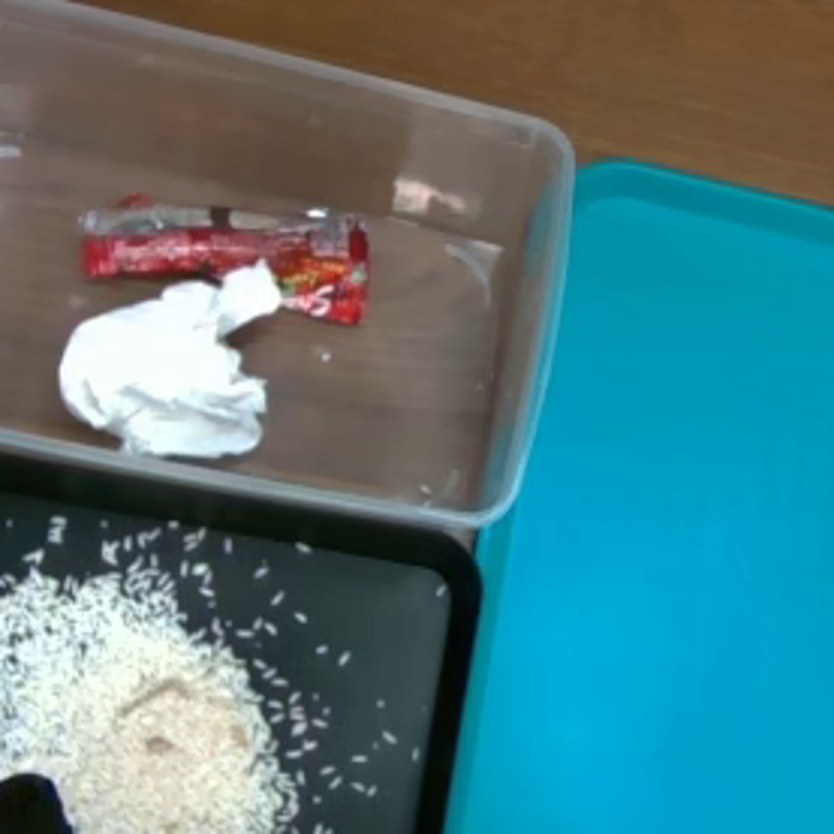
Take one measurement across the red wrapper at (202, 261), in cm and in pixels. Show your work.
Actual span ≈ 13.3 cm
Edges: (86, 256), (369, 270)
Apparent span = √((369 − 86)² + (270 − 256)²) = 283 px
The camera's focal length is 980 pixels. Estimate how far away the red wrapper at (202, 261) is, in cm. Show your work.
Distance = focal length × actual span / apparent span = 980 × 13.3 / 283 = 46.1 cm
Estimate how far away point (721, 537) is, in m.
0.500
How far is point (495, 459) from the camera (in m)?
0.425
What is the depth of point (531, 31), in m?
0.560
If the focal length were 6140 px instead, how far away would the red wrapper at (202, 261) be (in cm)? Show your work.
Distance = focal length × actual span / apparent span = 6140 × 13.3 / 283 = 288.6 cm
